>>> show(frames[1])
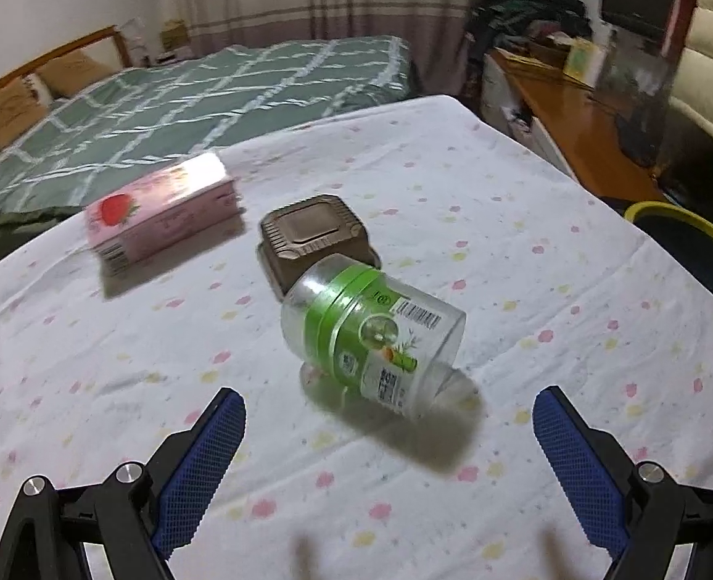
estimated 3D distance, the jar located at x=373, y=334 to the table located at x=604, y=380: 13 cm.
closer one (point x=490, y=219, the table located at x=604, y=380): The table located at x=604, y=380.
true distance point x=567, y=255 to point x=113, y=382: 30 cm.
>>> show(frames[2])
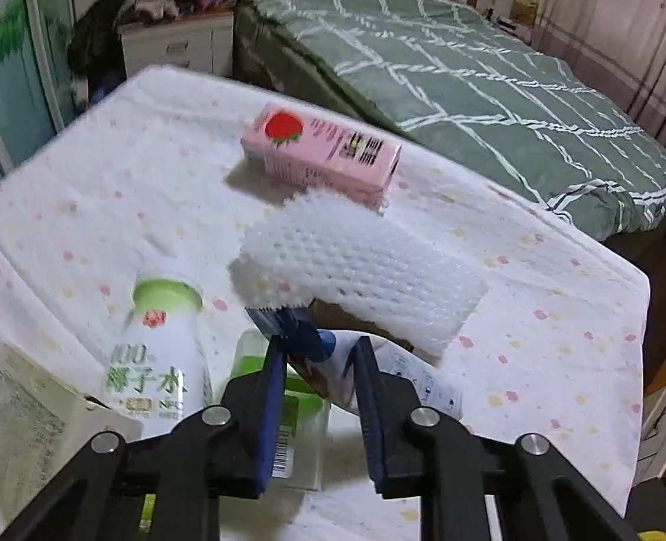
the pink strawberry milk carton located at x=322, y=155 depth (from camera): 26 cm.
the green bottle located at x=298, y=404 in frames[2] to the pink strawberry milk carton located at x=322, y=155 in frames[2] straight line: 19 cm.
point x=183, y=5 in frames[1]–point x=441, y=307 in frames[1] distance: 348 cm.
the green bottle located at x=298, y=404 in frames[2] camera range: 14 cm.
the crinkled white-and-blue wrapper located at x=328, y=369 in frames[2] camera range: 12 cm.
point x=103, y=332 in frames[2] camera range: 19 cm.
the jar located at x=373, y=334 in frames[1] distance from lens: 14 cm.
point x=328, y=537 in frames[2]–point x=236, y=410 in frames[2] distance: 12 cm.
